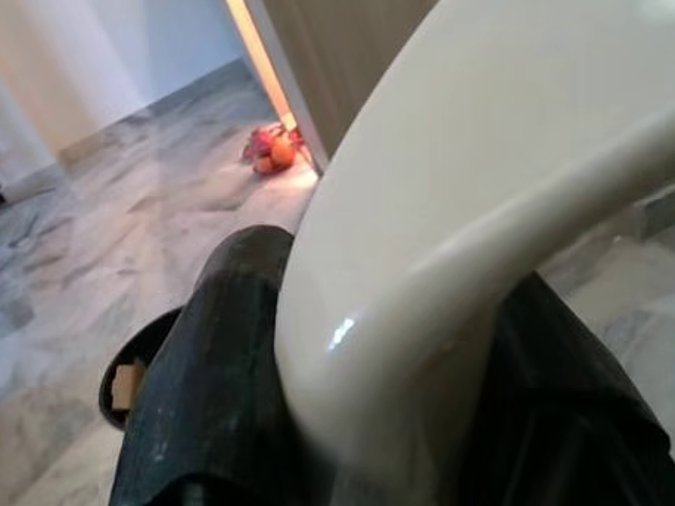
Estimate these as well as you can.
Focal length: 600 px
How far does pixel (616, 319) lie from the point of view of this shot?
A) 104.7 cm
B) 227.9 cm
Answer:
A
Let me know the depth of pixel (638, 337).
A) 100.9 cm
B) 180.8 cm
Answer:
A
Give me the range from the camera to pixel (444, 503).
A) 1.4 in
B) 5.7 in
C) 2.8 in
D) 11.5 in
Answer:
C
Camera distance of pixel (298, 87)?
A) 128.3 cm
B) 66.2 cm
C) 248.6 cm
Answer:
A
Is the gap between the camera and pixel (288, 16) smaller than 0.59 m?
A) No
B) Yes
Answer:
A
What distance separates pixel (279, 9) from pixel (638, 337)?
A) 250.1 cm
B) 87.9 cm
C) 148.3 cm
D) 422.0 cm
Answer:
B
